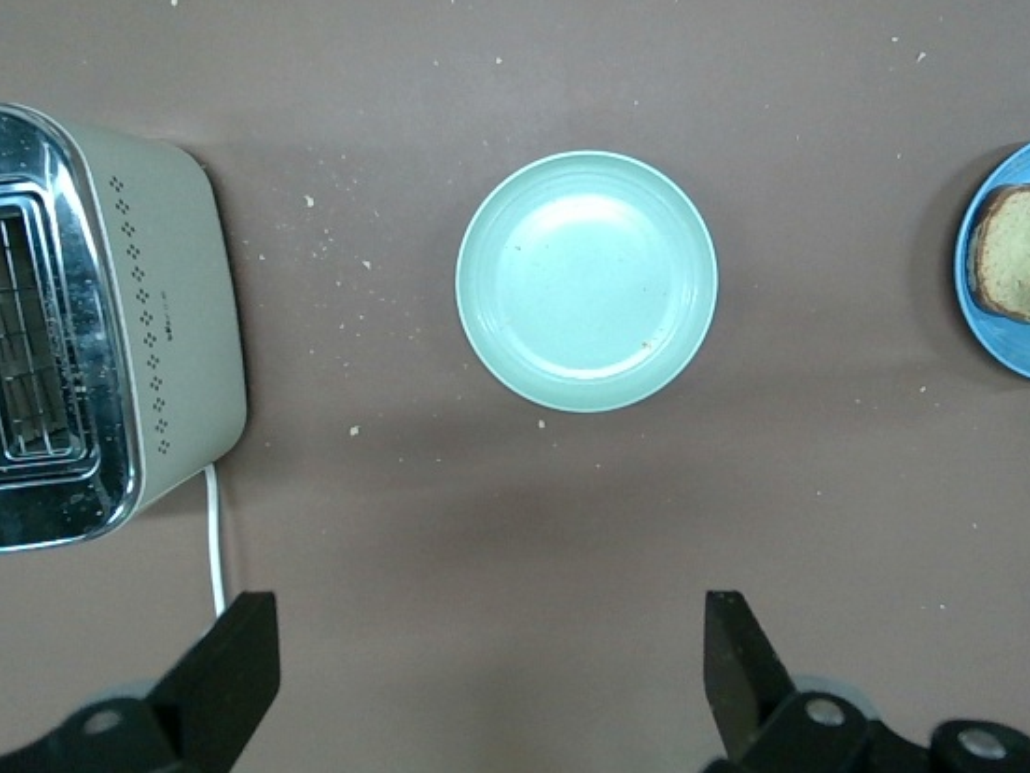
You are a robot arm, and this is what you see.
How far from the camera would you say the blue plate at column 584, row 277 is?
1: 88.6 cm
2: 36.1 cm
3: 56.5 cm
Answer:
3
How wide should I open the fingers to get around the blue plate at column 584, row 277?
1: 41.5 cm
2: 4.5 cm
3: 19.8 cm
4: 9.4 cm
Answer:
3
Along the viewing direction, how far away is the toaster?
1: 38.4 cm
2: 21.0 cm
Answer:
1
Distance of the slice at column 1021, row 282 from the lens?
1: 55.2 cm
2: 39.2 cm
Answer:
1
